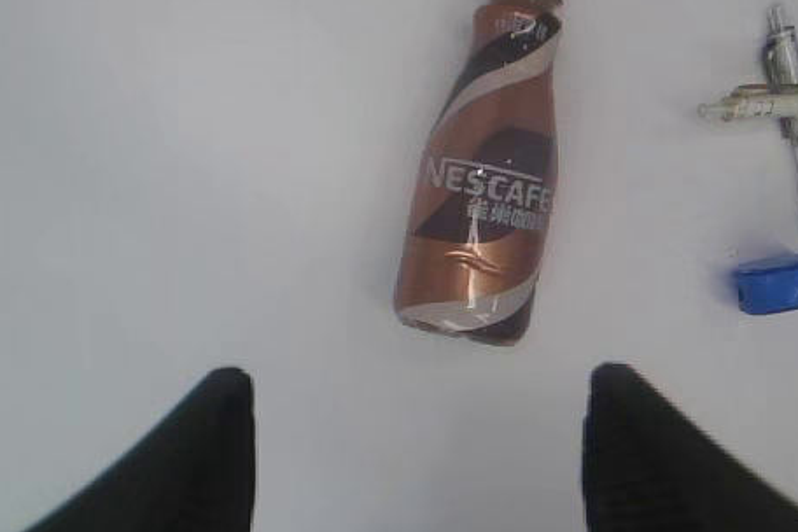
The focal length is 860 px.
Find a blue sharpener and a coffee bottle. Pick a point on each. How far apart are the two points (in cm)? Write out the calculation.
Blue sharpener: at (784, 282), depth: about 35.9 cm
Coffee bottle: at (490, 160), depth: about 33.8 cm
Offset in the image plane: about 13.3 cm
Depth offset = 35.9 - 33.8 = 2.1 cm
Straight-line distance = sqrt(offset in the image plane^2 + depth offset^2) = sqrt(13.3^2 + 2.1^2) = 13.5 cm
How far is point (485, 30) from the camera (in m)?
0.358
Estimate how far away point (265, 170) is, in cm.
39.0
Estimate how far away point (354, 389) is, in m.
0.389
